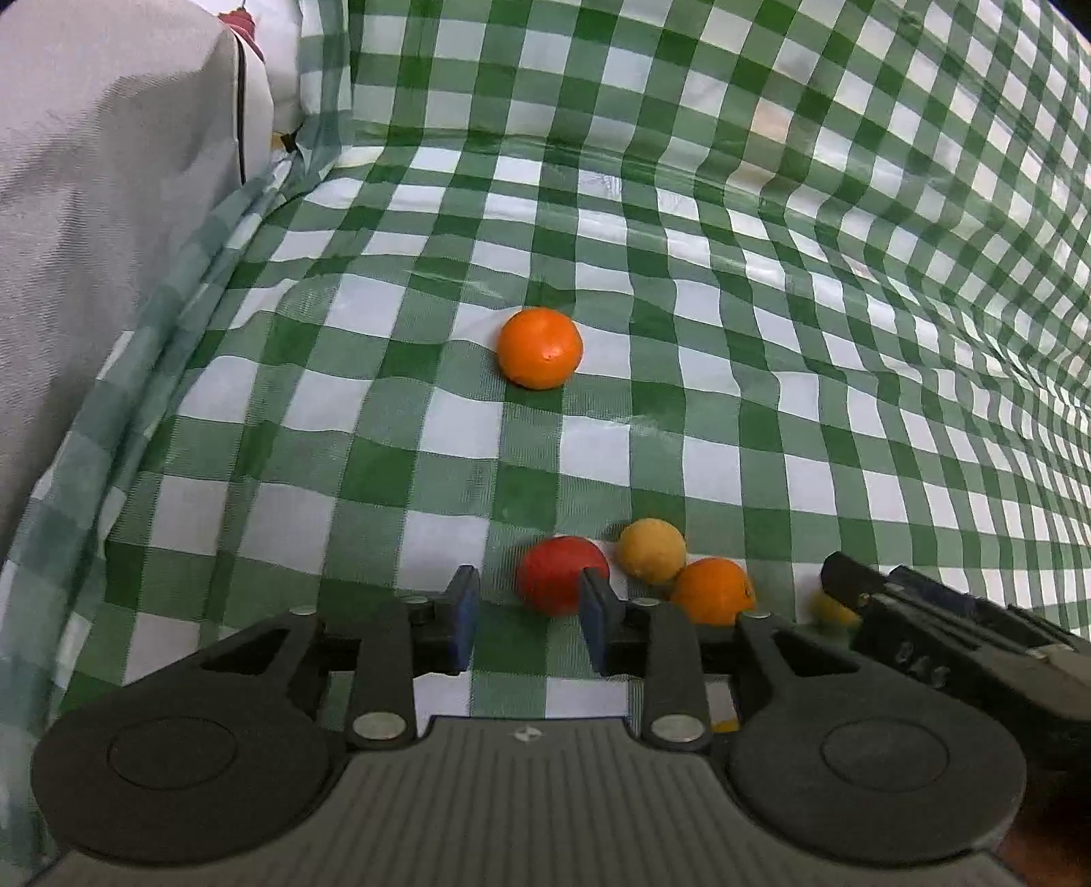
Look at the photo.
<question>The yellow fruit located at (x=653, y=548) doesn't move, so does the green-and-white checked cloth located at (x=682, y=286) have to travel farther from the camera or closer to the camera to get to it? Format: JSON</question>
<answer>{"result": "closer"}</answer>
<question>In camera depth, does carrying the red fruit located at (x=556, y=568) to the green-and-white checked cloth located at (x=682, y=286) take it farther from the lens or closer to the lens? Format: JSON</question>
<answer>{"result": "farther"}</answer>
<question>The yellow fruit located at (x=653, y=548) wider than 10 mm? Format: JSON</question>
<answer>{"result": true}</answer>
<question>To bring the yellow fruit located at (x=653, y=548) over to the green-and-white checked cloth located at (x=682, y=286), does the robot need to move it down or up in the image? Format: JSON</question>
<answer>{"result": "up"}</answer>
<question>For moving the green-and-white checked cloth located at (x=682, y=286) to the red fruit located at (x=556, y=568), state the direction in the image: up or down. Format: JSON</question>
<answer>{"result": "down"}</answer>
